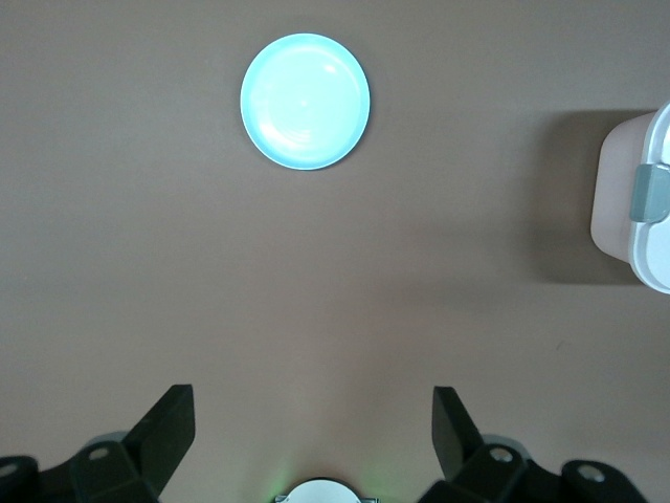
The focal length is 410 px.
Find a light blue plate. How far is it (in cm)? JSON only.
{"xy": [306, 91], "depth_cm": 58.4}
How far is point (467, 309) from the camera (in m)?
0.64
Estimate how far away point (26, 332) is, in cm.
68.3
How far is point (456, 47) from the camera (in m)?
0.57
